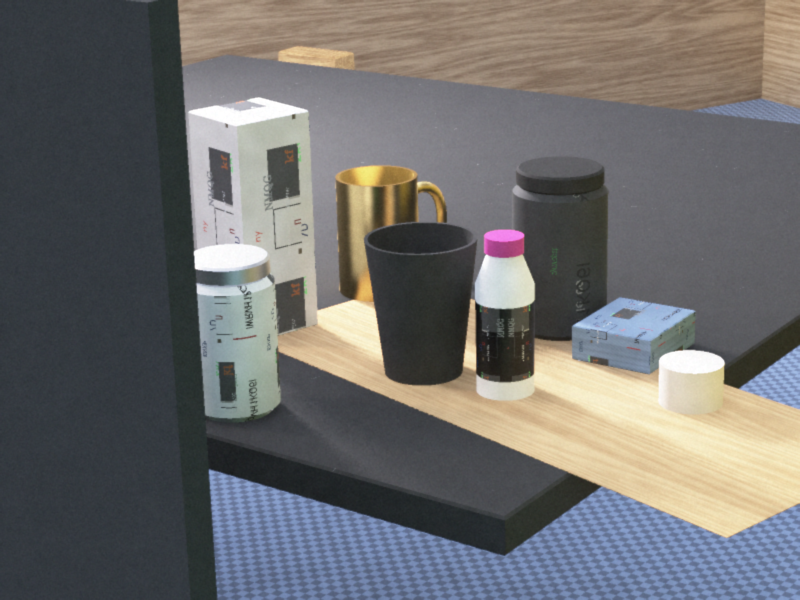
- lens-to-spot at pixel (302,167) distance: 4.9 ft
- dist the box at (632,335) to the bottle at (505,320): 0.4 ft
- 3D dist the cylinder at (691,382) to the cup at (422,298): 0.7 ft
